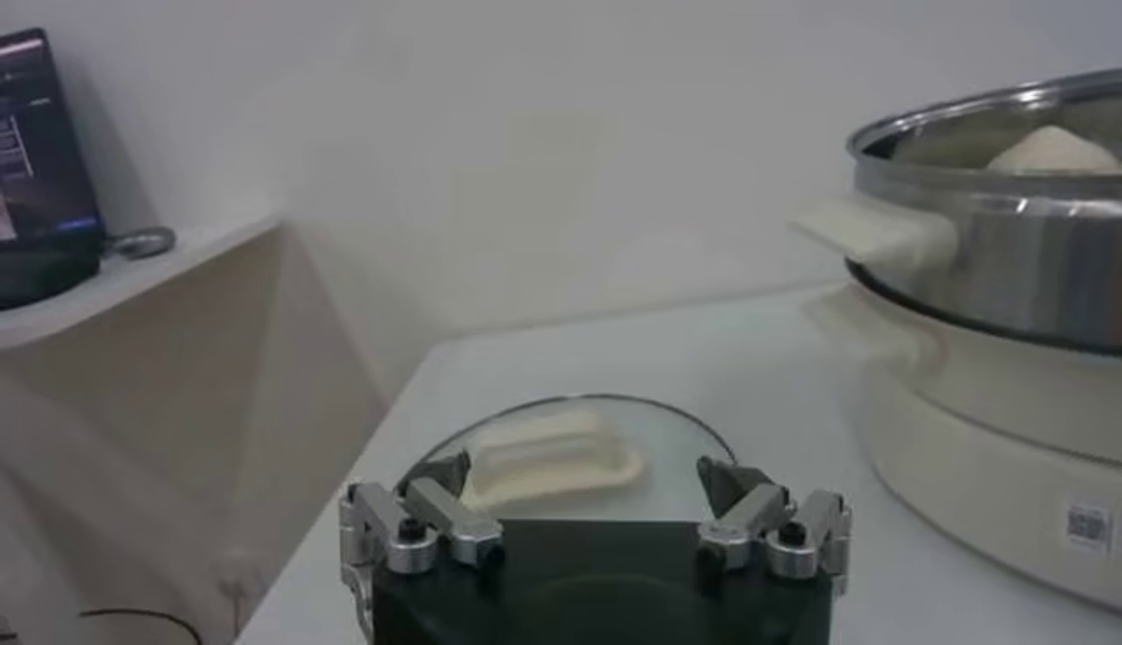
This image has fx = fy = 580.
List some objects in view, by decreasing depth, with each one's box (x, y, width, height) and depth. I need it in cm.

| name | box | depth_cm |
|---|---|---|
| black monitor | [0, 30, 105, 221] | 73.6 |
| silver metal object | [105, 226, 72, 33] | 61.7 |
| glass pot lid | [407, 394, 329, 128] | 42.7 |
| white electric cooker | [806, 284, 316, 324] | 27.2 |
| silver metal object | [849, 70, 273, 282] | 23.1 |

